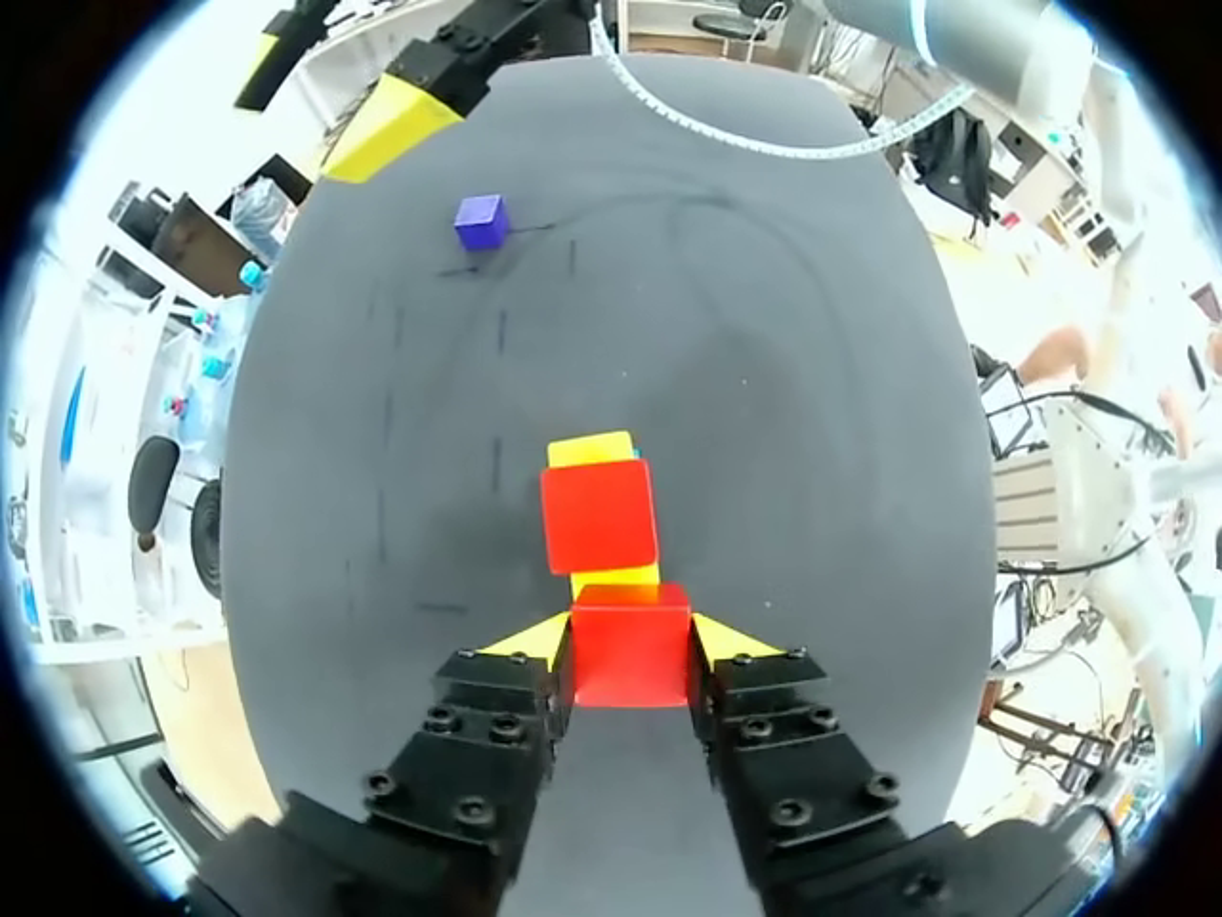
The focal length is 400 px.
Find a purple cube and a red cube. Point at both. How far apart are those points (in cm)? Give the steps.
Purple cube: pixel (482, 220), depth ≈ 22.9 cm
Red cube: pixel (600, 526), depth ≈ 11.0 cm
Offset across the image ≈ 21.1 cm
Depth offset = 22.9 - 11.0 = 11.9 cm
Total distance = √(offset across the image² + depth offset²) = √(21.1² + 11.9²) = 24.2 cm
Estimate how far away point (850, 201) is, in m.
0.28
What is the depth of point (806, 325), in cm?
24.9
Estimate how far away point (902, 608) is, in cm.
21.8
